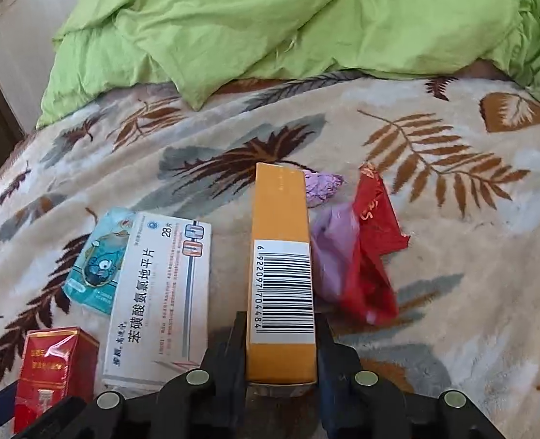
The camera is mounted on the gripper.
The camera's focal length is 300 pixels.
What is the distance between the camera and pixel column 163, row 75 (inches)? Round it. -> 15 in
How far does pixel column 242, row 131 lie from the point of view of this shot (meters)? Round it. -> 0.29 m
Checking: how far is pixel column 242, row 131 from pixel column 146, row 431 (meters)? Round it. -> 0.27 m
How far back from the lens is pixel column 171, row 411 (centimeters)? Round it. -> 6 cm
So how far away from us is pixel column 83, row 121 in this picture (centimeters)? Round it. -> 43 cm
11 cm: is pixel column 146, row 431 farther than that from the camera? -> nope
